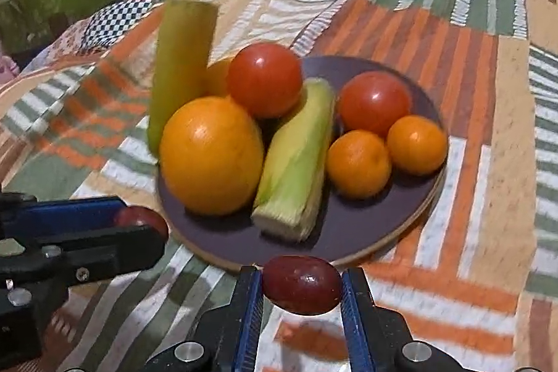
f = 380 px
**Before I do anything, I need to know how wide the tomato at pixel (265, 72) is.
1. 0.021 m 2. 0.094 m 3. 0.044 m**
3.

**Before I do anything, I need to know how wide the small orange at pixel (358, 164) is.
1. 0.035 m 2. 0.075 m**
1.

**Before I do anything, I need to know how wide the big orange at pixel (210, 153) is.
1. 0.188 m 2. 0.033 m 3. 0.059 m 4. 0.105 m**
3.

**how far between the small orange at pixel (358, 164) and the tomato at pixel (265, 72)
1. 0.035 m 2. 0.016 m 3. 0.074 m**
3.

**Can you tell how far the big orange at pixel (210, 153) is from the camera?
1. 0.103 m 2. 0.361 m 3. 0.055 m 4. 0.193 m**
4.

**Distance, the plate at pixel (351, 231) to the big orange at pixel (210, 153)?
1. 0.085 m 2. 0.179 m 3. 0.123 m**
1.

